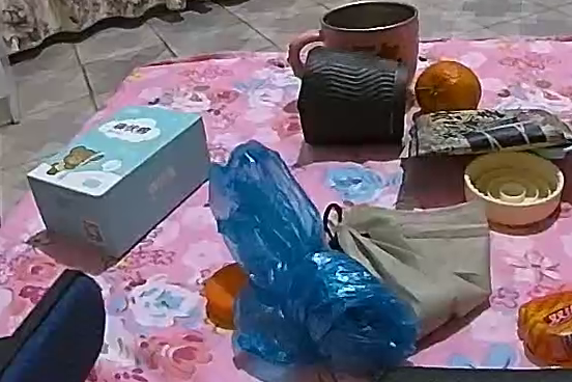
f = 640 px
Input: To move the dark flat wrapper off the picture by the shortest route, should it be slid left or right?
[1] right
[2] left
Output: 1
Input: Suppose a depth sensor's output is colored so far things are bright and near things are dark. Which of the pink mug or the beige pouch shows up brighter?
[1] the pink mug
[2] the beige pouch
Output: 1
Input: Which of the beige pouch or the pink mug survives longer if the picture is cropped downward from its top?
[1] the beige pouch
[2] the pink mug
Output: 1
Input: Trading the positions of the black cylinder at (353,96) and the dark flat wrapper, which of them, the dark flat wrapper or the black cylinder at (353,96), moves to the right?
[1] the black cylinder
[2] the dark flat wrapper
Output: 1
